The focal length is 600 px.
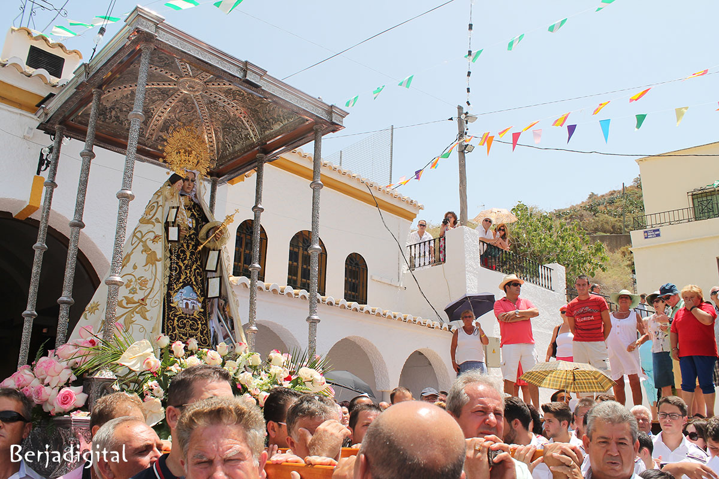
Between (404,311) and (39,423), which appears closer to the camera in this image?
(39,423)

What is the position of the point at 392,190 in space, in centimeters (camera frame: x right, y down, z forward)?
(76, -113, 1366)

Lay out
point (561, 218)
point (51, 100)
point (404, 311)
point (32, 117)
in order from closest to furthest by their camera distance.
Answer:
1. point (51, 100)
2. point (32, 117)
3. point (404, 311)
4. point (561, 218)

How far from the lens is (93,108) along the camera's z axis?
5.32 m

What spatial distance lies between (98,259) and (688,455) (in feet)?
22.8

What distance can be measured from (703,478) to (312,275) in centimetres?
348

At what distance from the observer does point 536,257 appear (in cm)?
2408

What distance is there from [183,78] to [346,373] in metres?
4.45

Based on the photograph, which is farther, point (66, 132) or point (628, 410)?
point (66, 132)

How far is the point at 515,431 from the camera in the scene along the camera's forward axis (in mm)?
3992

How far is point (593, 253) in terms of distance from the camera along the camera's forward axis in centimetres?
2498

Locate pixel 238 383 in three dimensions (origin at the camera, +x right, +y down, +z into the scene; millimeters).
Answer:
(-877, 1046, 4324)

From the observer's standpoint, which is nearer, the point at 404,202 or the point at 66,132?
the point at 66,132

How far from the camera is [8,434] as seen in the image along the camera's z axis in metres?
3.37

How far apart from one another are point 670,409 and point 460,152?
10385 millimetres

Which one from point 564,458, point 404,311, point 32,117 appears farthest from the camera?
point 404,311

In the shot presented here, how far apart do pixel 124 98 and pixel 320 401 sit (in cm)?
415

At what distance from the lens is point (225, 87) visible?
5734 mm

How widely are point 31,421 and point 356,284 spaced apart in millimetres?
9173

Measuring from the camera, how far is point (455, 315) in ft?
33.9

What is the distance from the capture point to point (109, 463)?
2598 mm

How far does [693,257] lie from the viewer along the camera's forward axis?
62.3 ft

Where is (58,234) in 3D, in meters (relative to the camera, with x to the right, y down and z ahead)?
(-3.94, -0.07, 7.79)
